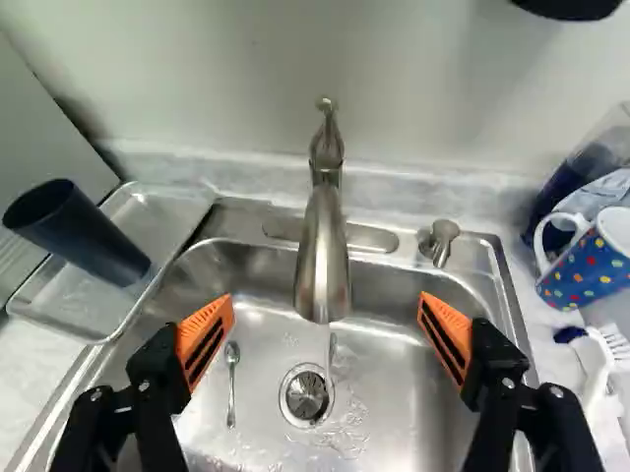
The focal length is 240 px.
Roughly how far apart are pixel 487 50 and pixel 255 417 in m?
0.682

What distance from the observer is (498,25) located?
257 millimetres

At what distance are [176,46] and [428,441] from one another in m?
0.743

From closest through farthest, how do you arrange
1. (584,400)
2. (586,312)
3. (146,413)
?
(146,413), (584,400), (586,312)

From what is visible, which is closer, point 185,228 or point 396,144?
point 396,144

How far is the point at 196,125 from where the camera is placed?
44.6 cm

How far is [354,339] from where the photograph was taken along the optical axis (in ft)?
1.691

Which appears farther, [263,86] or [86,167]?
[86,167]

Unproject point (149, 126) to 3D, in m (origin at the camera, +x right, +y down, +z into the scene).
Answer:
(-0.350, -0.240, 0.468)

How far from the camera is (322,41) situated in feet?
1.002

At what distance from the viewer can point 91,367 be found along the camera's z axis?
0.329 metres

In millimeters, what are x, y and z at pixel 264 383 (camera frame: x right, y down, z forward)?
(-121, 286, 485)

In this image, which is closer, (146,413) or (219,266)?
(146,413)

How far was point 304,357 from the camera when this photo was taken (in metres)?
0.506

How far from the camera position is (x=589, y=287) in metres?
0.287

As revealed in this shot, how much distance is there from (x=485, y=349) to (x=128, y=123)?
665 mm

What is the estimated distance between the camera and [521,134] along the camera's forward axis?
0.345 meters

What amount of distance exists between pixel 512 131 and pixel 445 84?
0.129 m

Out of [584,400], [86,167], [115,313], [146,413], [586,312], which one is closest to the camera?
[146,413]

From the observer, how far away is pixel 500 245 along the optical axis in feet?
1.372

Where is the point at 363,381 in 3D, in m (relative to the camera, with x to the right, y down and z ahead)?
(0.081, 0.272, 0.472)

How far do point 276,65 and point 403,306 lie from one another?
46.9 centimetres

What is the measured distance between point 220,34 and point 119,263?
1.210ft
